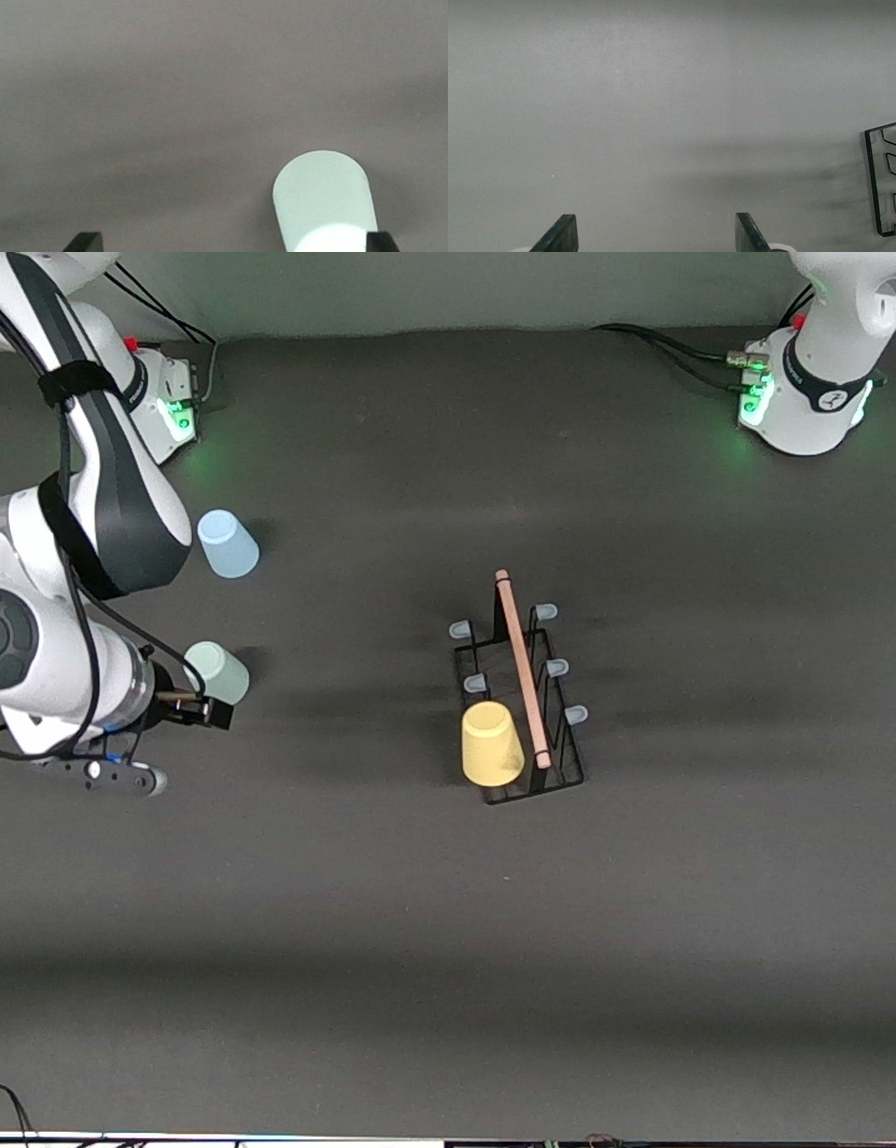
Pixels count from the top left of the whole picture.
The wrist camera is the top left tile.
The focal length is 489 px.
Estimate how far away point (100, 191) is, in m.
0.369
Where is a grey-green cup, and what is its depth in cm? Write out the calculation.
Pixel: (325, 220)
Opposite edges: (280, 235), (375, 216)
Size in pixels = sqrt((375 - 280)^2 + (235 - 216)^2) = 97 px
Actual size: about 6.3 cm
Depth = focal length * actual size / size in pixels = 489 * 6.3 / 97 = 31.8 cm
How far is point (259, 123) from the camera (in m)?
0.355
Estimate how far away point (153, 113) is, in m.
0.350
